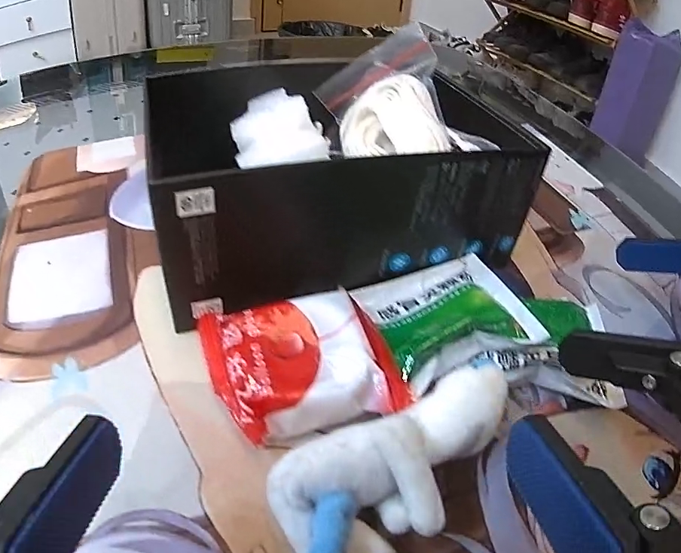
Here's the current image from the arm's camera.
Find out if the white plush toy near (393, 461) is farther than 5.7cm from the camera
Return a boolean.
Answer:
True
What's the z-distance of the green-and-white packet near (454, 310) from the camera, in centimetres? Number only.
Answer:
19
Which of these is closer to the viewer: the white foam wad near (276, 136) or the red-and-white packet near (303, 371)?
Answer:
red-and-white packet
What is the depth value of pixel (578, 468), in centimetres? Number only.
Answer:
8
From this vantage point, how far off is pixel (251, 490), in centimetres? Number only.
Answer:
14
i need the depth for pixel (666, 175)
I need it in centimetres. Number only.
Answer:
133
